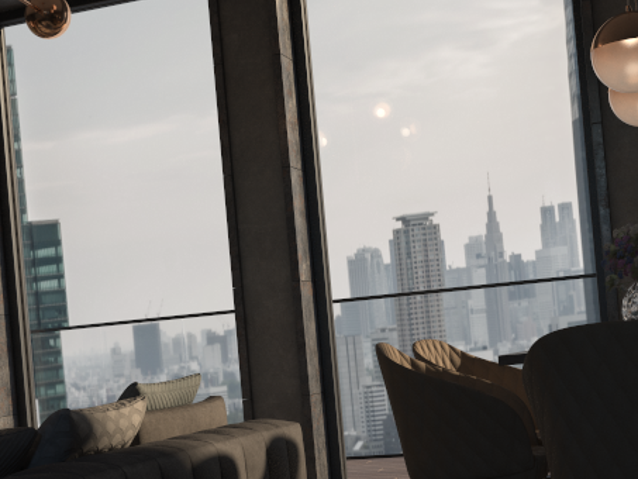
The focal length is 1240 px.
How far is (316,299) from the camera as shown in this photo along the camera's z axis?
677cm

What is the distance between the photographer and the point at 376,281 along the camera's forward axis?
6.72 meters

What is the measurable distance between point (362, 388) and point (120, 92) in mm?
2220

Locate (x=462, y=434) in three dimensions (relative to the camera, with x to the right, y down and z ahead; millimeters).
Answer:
(426, 580, 3689)

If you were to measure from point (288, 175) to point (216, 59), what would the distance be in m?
0.75

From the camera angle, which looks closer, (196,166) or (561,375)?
(561,375)

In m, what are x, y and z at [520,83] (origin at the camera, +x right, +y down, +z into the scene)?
(1.03, -0.79, 6.56)

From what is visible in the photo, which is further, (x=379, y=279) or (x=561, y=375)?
(x=379, y=279)

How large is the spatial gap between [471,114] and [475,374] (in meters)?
2.21

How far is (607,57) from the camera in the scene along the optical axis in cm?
376

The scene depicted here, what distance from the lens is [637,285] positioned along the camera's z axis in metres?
4.07

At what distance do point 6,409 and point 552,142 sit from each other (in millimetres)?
3422

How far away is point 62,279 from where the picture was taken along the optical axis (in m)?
7.27

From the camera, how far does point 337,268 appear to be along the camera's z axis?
6782 mm

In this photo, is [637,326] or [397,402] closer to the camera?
[637,326]

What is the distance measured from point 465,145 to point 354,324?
1.11 m

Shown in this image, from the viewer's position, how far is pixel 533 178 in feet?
21.3

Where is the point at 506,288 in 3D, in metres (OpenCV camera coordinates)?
(0.97, 0.26, 6.51)

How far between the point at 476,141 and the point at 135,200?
1972mm

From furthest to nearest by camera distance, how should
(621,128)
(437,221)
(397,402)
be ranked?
(437,221) → (621,128) → (397,402)

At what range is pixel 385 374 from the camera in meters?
3.82

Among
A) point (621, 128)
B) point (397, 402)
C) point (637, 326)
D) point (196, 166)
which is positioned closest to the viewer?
point (637, 326)

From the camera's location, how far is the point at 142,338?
279 inches
